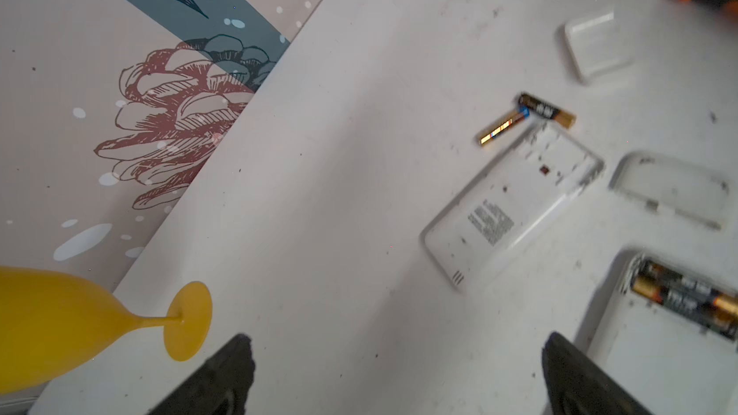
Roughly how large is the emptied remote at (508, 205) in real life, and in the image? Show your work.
Actual span ≈ 12.7 cm
Opposite edges: (443, 273), (573, 138)
Apparent span = √((573 − 443)² + (273 − 138)²) = 187 px
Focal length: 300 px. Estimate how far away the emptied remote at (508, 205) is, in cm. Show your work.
Depth = focal length × actual span ÷ apparent span = 300 × 12.7 ÷ 187 = 20.4 cm
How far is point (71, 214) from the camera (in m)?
0.367
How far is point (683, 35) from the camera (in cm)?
20.9
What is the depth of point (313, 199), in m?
0.304
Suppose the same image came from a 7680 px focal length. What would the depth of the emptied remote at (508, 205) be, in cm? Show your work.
Depth = focal length × actual span ÷ apparent span = 7680 × 12.7 ÷ 187 = 521.6 cm
